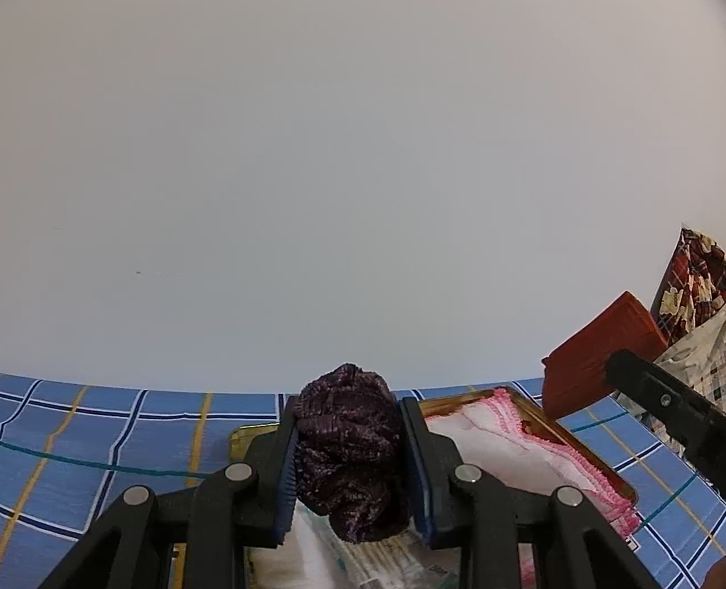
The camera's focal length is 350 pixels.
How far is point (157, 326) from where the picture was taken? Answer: around 29.0 centimeters
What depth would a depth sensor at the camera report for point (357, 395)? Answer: around 10.9 centimeters
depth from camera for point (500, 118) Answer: around 28.3 centimeters
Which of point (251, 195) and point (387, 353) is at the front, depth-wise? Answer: point (251, 195)
